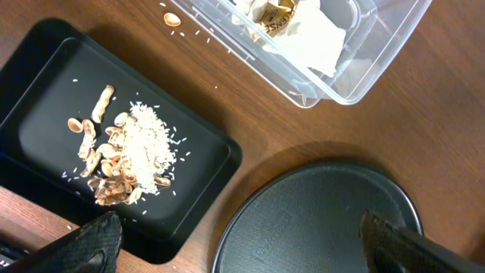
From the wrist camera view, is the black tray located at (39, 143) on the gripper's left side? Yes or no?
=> Yes.
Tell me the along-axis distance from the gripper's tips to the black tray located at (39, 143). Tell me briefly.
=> 19.4 cm more.
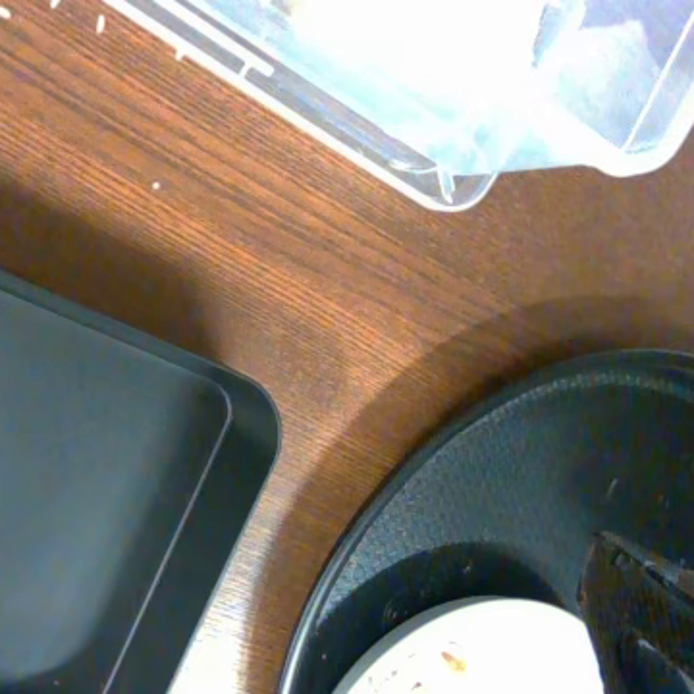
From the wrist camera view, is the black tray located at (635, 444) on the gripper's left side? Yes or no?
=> No.
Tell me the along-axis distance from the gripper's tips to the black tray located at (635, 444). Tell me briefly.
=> 20.8 cm more.
